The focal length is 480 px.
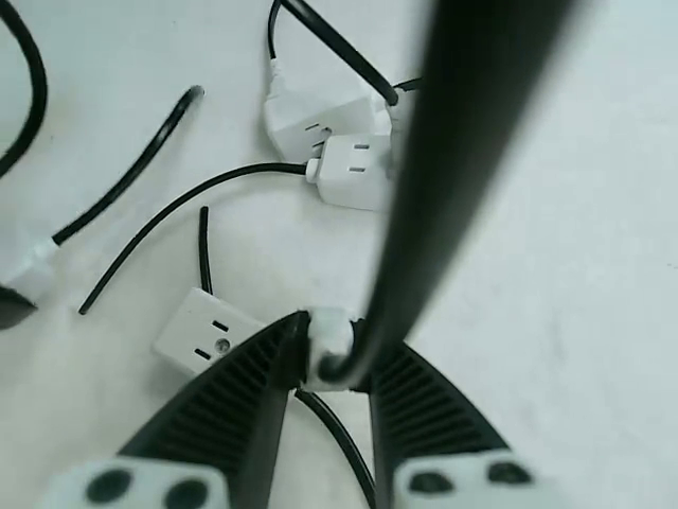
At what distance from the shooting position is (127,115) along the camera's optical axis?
25.1 centimetres

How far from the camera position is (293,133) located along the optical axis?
20.6 centimetres

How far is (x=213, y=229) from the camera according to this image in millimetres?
219

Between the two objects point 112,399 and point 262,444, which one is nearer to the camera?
point 262,444

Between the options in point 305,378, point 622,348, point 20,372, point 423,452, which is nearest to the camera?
point 423,452

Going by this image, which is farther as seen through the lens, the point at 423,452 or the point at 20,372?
the point at 20,372

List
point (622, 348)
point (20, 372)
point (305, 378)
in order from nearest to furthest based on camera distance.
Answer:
1. point (305, 378)
2. point (622, 348)
3. point (20, 372)

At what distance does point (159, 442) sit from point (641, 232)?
0.620ft

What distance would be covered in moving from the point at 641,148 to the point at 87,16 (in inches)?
12.05

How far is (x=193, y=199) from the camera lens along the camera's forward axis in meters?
0.226

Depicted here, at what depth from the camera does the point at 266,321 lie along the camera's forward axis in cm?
19.9

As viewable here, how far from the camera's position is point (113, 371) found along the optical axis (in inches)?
7.90

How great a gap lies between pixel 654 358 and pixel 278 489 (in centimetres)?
14.5

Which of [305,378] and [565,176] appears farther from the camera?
[565,176]

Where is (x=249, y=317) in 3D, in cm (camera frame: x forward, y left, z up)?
(17.8, 3.8, -2.3)

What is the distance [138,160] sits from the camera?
0.776ft

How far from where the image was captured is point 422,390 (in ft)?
0.330

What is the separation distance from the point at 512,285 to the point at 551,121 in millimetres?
80

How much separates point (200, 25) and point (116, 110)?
67 millimetres

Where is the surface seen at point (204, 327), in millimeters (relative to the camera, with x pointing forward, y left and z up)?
(177, 54, -27)

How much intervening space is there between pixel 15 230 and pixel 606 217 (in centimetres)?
27.0

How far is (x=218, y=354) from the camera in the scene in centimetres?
17.4

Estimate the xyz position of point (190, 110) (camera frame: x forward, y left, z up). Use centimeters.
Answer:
(24.6, 8.2, 7.4)
